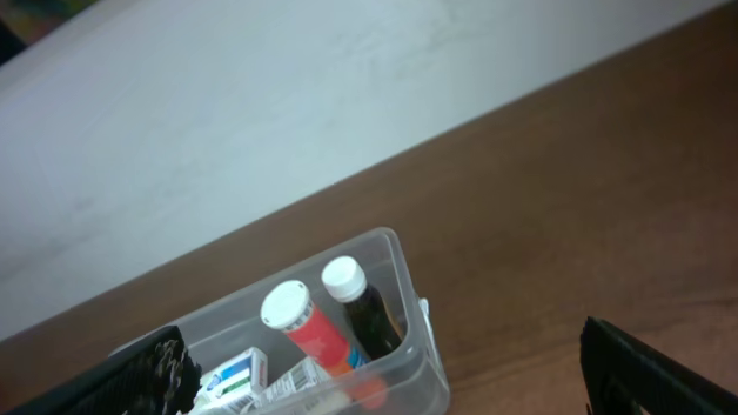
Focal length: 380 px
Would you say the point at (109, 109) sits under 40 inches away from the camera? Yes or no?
Yes

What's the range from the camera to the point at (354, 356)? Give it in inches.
Close to 11.4 inches.

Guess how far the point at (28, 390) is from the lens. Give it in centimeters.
Roughly 57.9 centimeters.

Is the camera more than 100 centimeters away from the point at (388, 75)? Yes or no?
No

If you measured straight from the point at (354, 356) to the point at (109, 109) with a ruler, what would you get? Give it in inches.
Roughly 22.0 inches.

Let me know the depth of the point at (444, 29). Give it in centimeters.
It's about 55.3 centimeters away.

